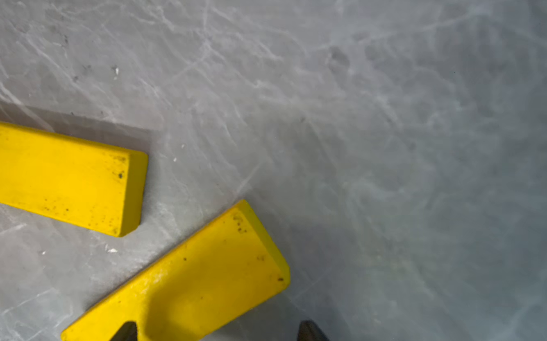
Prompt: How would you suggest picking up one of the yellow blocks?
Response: Grip it across its narrower width.

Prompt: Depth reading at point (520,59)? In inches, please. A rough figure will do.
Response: 4 inches

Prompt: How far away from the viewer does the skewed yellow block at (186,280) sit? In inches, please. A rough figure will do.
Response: 4 inches

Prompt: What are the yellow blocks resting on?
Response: The yellow blocks are resting on a grey surface with pale, marble-like streaks.

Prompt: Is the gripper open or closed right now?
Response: It's open.

